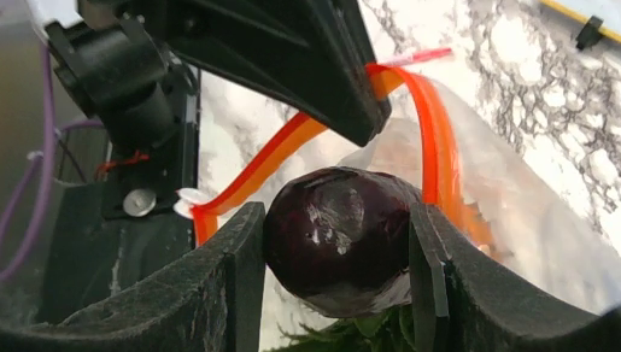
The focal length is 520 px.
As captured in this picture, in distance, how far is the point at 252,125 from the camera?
21.25 inches

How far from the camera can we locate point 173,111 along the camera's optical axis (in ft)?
1.735

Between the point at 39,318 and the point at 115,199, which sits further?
the point at 115,199

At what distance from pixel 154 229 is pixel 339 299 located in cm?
37.2

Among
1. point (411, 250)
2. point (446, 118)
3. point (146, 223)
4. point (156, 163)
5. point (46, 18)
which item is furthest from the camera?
point (156, 163)

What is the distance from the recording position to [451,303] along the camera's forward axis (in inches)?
3.57

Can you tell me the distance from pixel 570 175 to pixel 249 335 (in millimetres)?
404

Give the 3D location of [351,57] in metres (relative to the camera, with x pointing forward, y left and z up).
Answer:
(0.162, -0.013, 0.037)

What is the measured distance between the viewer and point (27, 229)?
19.60 inches

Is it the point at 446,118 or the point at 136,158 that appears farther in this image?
the point at 136,158

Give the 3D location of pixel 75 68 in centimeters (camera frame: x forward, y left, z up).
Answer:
(41.9, 18.0, 8.4)

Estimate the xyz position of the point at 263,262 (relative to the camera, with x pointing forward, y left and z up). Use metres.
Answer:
(0.142, 0.012, -0.023)

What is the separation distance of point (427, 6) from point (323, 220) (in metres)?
0.546

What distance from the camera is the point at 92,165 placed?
0.537 m

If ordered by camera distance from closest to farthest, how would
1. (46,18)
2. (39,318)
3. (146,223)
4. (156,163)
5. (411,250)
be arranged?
(411,250) → (46,18) → (39,318) → (146,223) → (156,163)

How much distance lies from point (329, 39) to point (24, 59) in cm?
61.9

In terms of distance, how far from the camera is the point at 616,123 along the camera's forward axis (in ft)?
1.533

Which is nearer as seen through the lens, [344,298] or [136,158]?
[344,298]

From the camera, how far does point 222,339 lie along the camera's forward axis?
99 millimetres

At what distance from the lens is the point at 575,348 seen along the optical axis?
4.2 centimetres

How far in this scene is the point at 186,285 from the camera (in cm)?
9.1

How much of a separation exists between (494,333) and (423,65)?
0.520 meters

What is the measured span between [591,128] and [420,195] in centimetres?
39.7
